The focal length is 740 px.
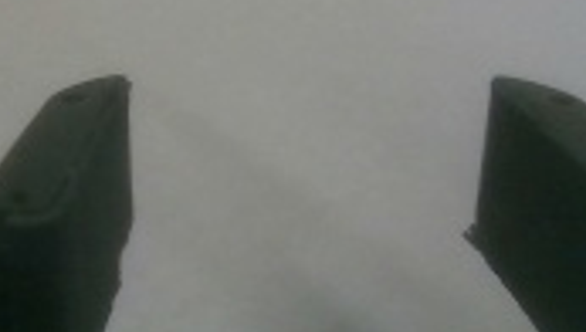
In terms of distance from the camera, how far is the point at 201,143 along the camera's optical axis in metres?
0.165

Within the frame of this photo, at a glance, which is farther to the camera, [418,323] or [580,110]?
[418,323]

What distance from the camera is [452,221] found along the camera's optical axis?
0.155m

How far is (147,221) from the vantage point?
0.507 ft

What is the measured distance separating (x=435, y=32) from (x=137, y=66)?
0.243 ft

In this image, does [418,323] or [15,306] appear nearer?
[15,306]

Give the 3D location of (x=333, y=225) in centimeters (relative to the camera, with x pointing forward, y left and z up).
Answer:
(15.5, -0.8, -1.2)

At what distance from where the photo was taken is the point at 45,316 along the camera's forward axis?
0.073 metres

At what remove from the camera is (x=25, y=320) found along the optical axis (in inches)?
2.87

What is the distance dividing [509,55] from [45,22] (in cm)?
11.7

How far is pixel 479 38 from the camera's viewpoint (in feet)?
0.598

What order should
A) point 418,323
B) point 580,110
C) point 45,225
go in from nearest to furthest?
point 45,225 → point 580,110 → point 418,323

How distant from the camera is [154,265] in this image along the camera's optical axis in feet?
0.490

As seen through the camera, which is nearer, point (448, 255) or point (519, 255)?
point (519, 255)

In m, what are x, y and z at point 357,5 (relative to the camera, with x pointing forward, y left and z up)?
(0.188, -0.016, 0.042)

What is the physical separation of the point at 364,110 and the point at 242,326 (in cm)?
5.7

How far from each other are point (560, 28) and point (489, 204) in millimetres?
98

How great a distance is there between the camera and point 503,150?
97 mm

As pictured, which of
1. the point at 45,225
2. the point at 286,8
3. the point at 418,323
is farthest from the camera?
the point at 286,8

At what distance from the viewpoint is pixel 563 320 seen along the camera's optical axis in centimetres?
8.8

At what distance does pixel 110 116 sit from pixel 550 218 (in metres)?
0.053

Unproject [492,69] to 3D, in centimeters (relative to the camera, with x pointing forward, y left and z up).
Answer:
(17.7, -4.7, 2.3)
